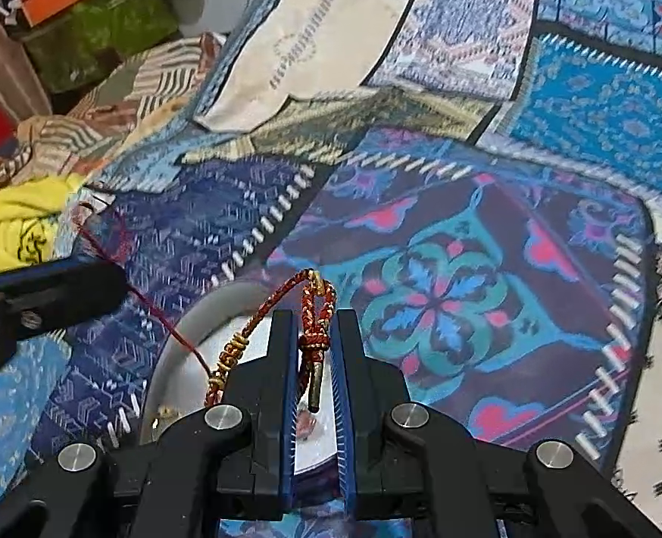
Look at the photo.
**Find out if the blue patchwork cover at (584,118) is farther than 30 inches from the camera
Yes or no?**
no

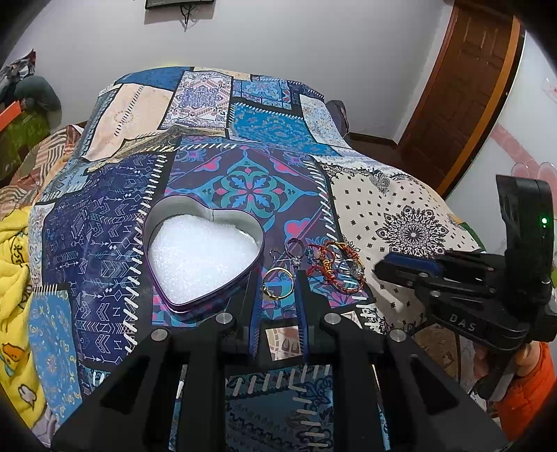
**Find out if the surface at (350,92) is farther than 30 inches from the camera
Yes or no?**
yes

